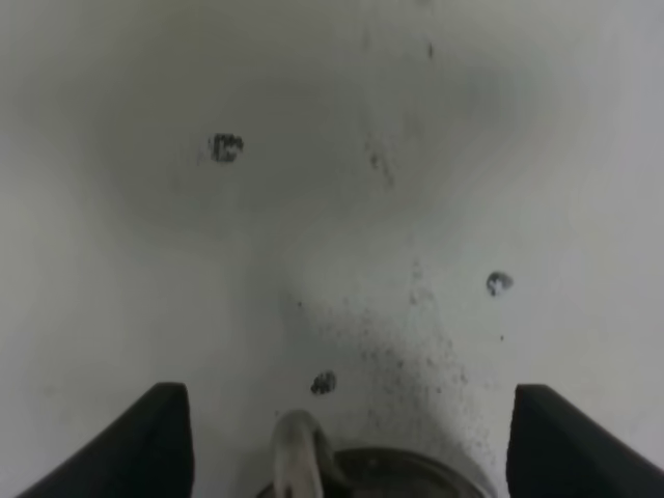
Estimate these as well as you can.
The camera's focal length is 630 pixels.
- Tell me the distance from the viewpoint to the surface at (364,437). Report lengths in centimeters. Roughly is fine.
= 20
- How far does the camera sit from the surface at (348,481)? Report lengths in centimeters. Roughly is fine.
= 19
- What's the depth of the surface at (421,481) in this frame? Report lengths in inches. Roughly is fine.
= 7
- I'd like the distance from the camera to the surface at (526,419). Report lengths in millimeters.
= 109
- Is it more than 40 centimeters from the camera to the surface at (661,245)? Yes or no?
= no
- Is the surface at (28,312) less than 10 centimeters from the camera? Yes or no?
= no
